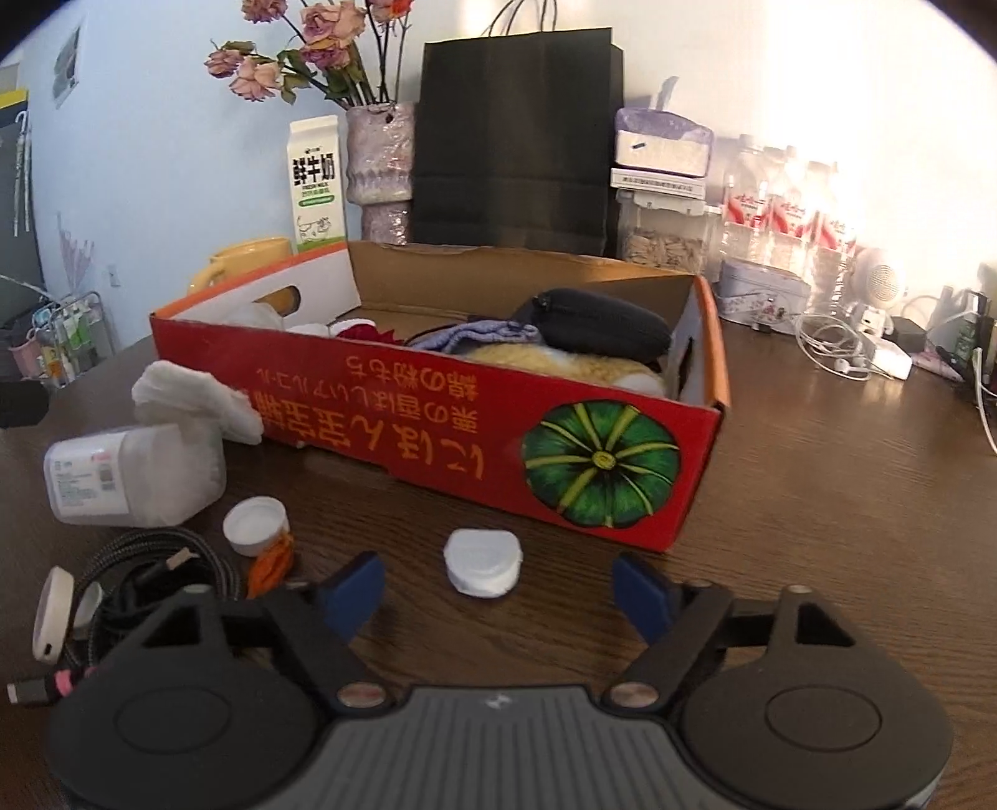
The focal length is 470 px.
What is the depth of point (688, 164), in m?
0.39
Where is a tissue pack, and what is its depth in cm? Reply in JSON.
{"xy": [195, 395], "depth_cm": 17.3}
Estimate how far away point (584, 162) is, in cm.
44.4
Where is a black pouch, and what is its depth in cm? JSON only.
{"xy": [599, 318], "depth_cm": 20.6}
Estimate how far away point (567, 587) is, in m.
0.17
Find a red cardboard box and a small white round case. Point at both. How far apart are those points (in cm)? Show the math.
Red cardboard box: at (437, 430), depth ≈ 18.8 cm
Small white round case: at (481, 562), depth ≈ 16.4 cm
Offset across the image ≈ 5.2 cm
Depth offset = 18.8 − 16.4 = 2.4 cm
Total distance = √(offset across the image² + depth offset²) = √(5.2² + 2.4²) = 5.7 cm
